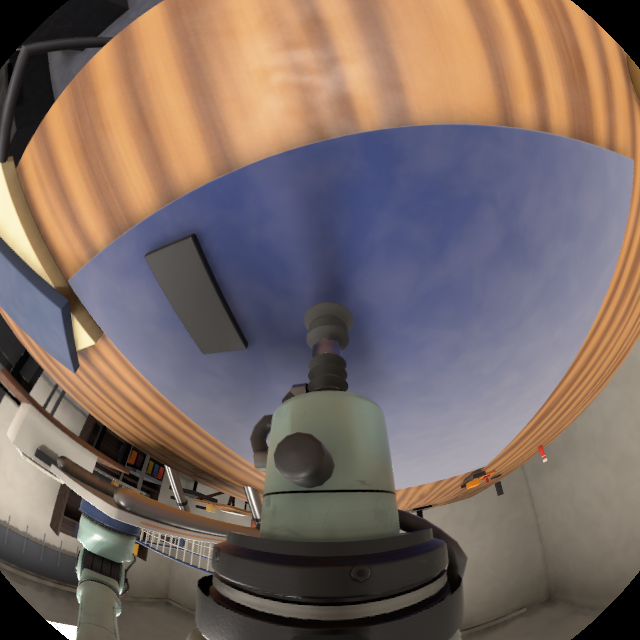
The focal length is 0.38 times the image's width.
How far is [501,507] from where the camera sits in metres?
2.363

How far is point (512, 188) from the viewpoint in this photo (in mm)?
120

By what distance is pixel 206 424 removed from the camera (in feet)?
1.107

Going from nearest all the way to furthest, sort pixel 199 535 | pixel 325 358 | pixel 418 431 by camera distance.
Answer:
pixel 325 358 → pixel 418 431 → pixel 199 535

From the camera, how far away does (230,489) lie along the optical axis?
798mm

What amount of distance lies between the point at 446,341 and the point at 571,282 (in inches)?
6.74

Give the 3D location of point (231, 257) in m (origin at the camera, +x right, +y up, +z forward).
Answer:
(-0.063, 0.044, 0.163)

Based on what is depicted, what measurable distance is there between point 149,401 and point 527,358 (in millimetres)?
581

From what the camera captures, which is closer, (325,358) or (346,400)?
(346,400)

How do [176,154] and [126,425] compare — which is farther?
[126,425]

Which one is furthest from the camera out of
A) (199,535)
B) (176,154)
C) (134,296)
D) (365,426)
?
(199,535)

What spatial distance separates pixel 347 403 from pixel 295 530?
0.124ft

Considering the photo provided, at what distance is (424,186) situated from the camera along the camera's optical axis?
12.9cm

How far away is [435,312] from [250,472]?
2.073 feet

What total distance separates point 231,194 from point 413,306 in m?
0.158

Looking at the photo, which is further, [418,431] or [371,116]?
[418,431]

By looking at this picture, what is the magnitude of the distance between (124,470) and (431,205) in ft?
7.282

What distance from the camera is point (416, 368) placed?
24.0 cm

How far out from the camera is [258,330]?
0.678ft

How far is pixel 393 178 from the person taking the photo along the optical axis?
0.127m

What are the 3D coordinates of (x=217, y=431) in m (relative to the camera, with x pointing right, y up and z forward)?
(-0.169, -0.184, 0.352)

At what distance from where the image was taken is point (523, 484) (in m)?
2.456

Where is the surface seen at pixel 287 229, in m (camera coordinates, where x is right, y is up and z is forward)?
(-0.021, 0.059, 0.151)
